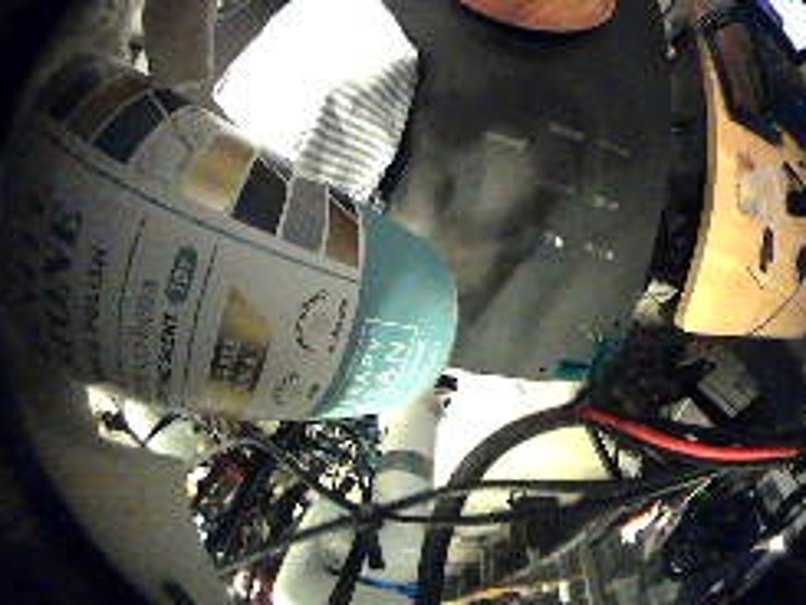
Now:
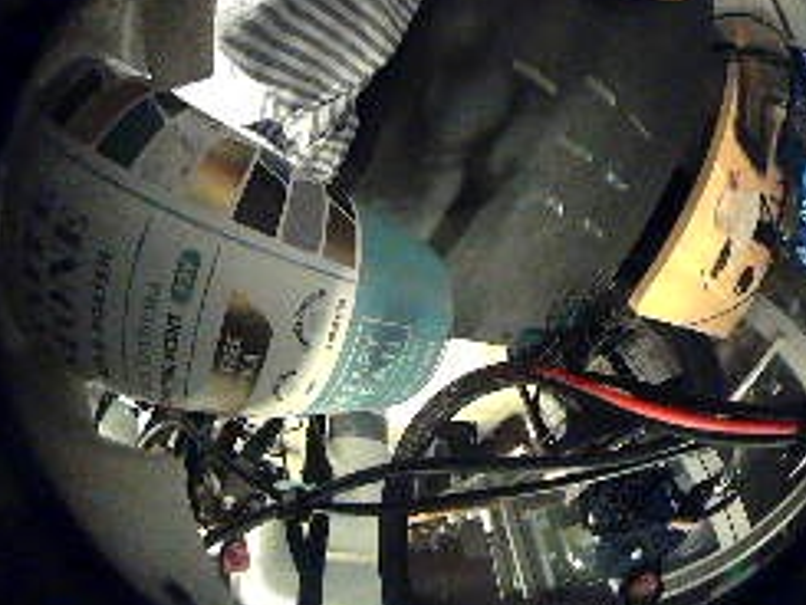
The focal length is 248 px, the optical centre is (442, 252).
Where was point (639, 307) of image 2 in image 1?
[688, 325]
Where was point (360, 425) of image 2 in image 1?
[406, 463]
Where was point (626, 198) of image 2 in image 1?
[624, 216]
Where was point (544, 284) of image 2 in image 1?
[564, 313]
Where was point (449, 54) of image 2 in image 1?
[437, 143]
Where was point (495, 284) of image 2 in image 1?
[515, 318]
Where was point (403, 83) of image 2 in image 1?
[410, 172]
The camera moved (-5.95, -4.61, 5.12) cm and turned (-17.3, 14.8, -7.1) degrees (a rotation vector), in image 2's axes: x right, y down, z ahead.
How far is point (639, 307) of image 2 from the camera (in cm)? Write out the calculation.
Same point in image 1: (688, 325)
Lens distortion: too large to triangulate
Depth ≈ 40.2 cm
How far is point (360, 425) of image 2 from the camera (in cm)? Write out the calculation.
Same point in image 1: (406, 463)
Lens distortion: too large to triangulate
Depth ≈ 30.4 cm
